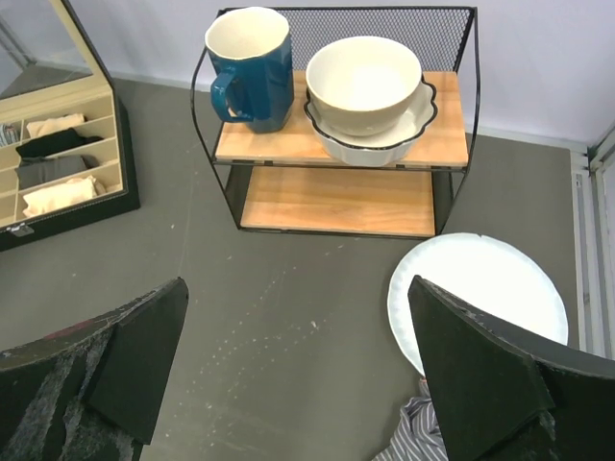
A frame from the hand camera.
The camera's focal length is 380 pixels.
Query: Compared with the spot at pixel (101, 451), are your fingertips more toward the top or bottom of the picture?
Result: Top
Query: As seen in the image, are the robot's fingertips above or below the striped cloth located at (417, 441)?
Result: Above
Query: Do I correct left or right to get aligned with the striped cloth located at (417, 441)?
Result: Right
